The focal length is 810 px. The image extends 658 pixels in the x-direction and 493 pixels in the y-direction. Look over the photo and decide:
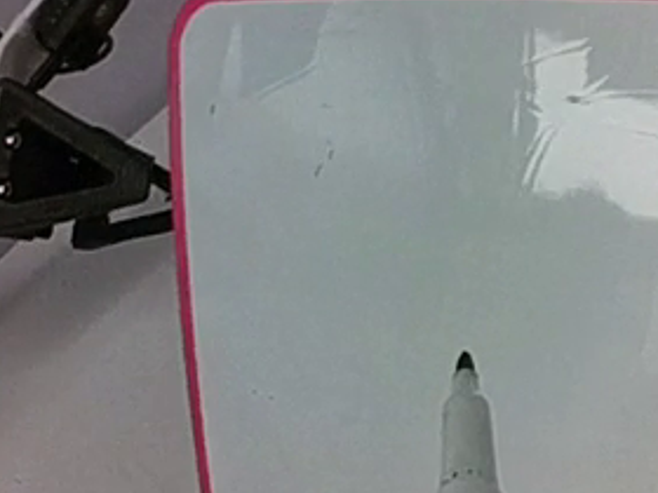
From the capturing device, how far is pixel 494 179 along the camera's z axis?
240mm

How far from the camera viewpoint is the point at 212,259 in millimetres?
319

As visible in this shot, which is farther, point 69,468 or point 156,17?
point 156,17

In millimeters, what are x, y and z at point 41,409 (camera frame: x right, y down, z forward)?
(-209, 117, 554)

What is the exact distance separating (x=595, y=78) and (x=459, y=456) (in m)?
0.14

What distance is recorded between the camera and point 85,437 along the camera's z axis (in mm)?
518

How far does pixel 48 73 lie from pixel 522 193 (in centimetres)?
25.8

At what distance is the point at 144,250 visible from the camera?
0.63 m

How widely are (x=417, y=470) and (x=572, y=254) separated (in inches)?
4.07

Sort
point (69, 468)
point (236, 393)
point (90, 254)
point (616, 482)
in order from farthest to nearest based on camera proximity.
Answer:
1. point (90, 254)
2. point (69, 468)
3. point (236, 393)
4. point (616, 482)

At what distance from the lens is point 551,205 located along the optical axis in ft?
0.76

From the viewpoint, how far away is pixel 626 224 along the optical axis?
0.22 m

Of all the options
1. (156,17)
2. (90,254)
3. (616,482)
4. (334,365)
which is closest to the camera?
(616,482)

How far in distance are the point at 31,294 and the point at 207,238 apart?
39.0 centimetres

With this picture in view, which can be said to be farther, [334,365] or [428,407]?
[334,365]

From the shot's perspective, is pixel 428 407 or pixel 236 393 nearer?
pixel 428 407

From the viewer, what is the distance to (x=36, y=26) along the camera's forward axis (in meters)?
0.37

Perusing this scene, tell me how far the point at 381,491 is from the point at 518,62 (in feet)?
0.55

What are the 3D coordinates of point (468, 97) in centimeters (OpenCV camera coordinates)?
(4.2, -4.5, 23.9)

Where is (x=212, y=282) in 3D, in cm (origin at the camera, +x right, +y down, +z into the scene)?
(-4.7, 1.5, 32.2)

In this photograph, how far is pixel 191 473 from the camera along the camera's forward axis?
1.536 feet

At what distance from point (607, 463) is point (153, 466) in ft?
1.04

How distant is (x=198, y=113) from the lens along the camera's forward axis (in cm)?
30.5
